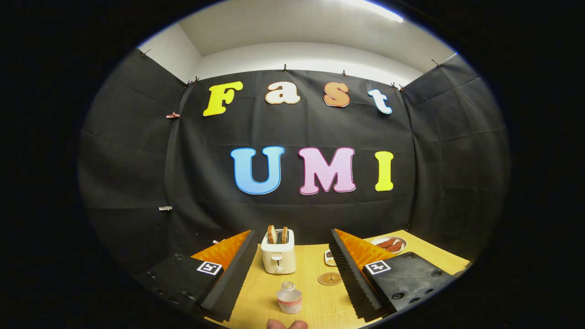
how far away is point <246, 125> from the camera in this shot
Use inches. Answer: 32.4
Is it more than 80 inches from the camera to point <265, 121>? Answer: no
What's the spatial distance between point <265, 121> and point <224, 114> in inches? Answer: 11.5
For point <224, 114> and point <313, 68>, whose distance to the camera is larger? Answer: point <313, 68>
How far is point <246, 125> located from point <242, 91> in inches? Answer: 13.0
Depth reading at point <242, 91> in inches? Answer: 33.5
